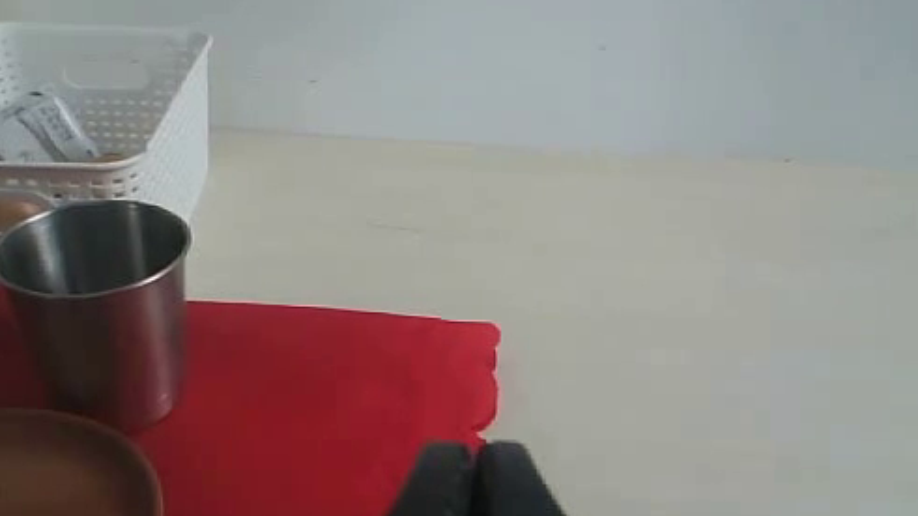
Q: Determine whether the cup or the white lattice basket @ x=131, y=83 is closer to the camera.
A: The cup
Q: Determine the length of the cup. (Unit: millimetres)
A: Approximately 93 mm
